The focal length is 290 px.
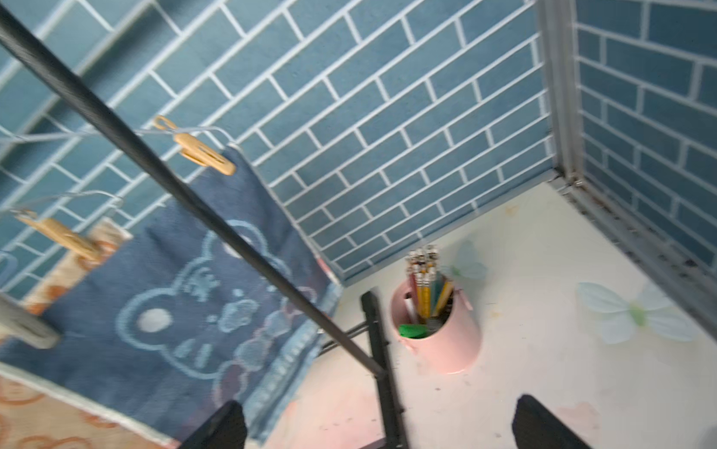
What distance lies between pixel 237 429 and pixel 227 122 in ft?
1.496

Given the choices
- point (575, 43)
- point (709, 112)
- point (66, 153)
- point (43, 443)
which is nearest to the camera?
point (709, 112)

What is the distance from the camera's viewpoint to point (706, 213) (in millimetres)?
304

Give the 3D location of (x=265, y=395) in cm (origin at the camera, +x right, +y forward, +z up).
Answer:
(-11.4, 35.2, -19.7)

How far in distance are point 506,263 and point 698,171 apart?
0.234 m

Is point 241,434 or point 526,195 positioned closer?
point 241,434

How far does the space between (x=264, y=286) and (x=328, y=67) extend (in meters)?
0.293

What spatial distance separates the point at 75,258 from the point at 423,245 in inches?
20.87

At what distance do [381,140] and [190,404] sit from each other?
16.20 inches

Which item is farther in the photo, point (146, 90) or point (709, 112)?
point (146, 90)

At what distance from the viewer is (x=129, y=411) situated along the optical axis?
26.3cm

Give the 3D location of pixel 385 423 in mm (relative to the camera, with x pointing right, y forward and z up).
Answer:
(39, 388, -259)

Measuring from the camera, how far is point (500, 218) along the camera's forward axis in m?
0.521

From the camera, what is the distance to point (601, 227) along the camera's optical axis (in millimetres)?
428

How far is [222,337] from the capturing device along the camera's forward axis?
0.318 m

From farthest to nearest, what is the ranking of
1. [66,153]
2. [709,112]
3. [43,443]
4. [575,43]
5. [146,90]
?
[66,153] > [146,90] > [575,43] > [43,443] > [709,112]

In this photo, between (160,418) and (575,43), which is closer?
(160,418)

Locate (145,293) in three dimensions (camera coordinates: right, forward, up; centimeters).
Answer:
(-19.5, 27.3, -6.0)

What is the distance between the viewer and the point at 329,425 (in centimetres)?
45.3

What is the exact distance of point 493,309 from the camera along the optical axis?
0.425 m

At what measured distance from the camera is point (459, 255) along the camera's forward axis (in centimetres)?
52.2

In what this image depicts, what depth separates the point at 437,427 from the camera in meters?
0.365

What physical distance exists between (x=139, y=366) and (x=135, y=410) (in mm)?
37
